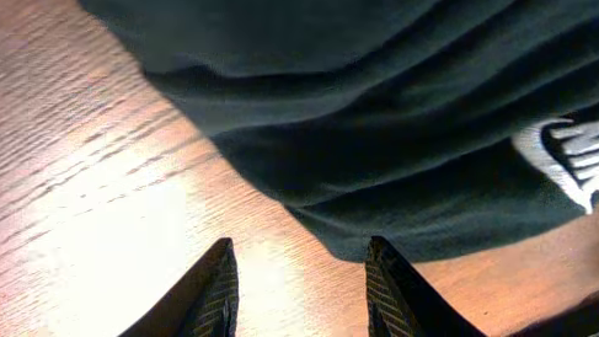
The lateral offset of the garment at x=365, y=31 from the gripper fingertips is 1.4 cm right.
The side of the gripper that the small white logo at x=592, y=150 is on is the right.
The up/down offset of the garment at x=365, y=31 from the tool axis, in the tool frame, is 5.1 cm up.
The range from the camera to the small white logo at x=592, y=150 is 11.1 cm.
